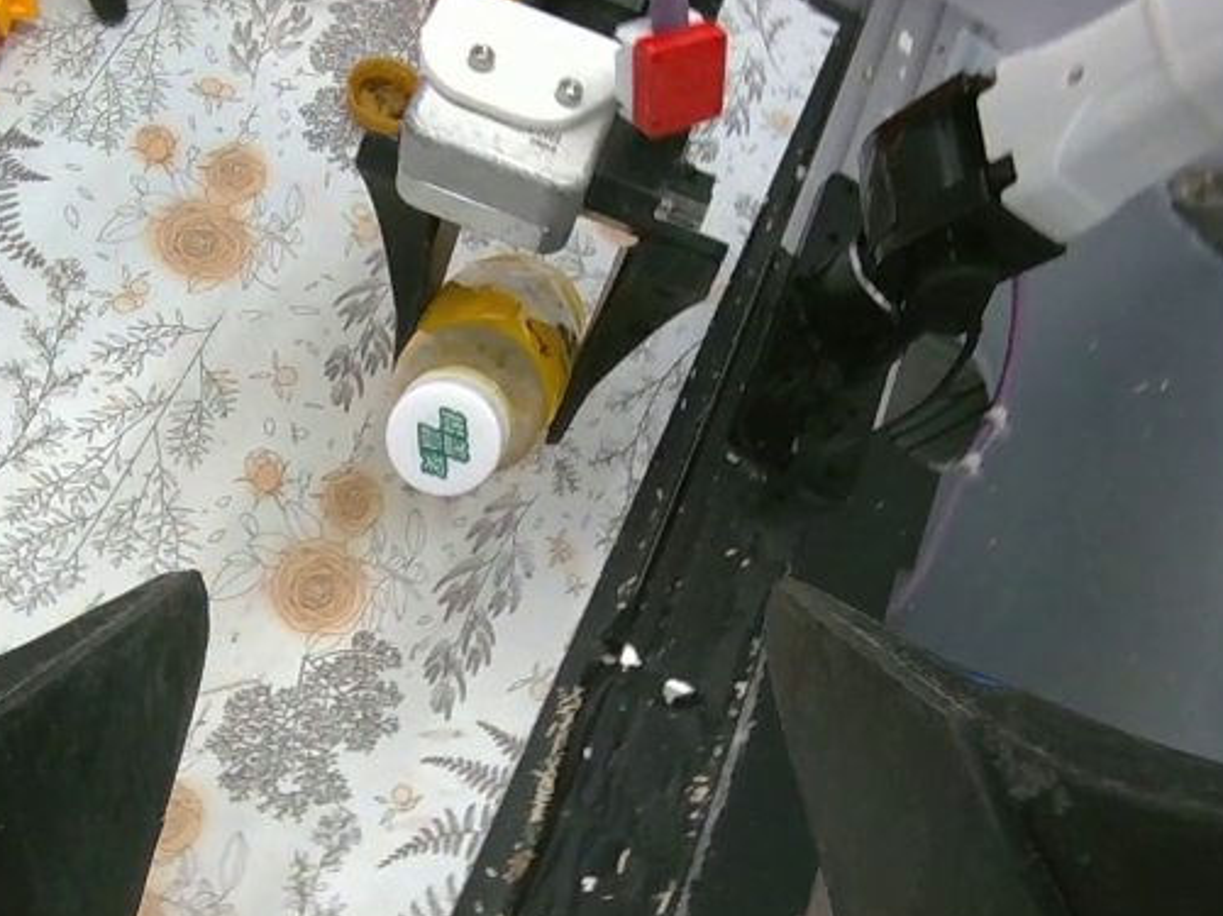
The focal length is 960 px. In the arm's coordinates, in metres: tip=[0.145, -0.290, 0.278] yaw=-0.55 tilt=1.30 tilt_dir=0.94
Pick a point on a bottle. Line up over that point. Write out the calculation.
Bottle: pixel (518, 335)
Spot straight below the gripper: (312, 779)
Gap right in the picture ≈ 0.035 m
Gap up in the picture ≈ 0.114 m
Picture right, in the arm's axes = (cos(yaw), sin(yaw)) = (cos(-0.55), sin(-0.55)) = (0.853, -0.523)
Picture up, in the arm's axes = (-sin(yaw), cos(yaw)) = (0.523, 0.853)
Move = gap right × picture right + gap up × picture up = 0.035 × (0.853, -0.523) + 0.114 × (0.523, 0.853) = (0.089, 0.079) m
Target = tip + move = (0.145, -0.290) + (0.089, 0.079) = (0.234, -0.211) m
Length of the move = √(0.089² + 0.079²) = 0.119 m
Lined up to begin with (within 0.02 m)? 0.119 ≥ 0.02, so no
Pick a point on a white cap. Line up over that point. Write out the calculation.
White cap: pixel (447, 433)
Spot straight below the gripper: (312, 779)
Gap right in the picture ≈ 0.008 m
Gap up in the picture ≈ 0.064 m
Picture right, in the arm's axes = (cos(yaw), sin(yaw)) = (cos(-0.55), sin(-0.55)) = (0.853, -0.523)
Picture up, in the arm's axes = (-sin(yaw), cos(yaw)) = (0.523, 0.853)
Move = gap right × picture right + gap up × picture up = 0.008 × (0.853, -0.523) + 0.064 × (0.523, 0.853) = (0.040, 0.050) m
Target = tip + move = (0.145, -0.290) + (0.040, 0.050) = (0.185, -0.240) m
Length of the move = √(0.040² + 0.050²) = 0.064 m
Lined up to begin with (within 0.02 m)? 0.064 ≥ 0.02, so no
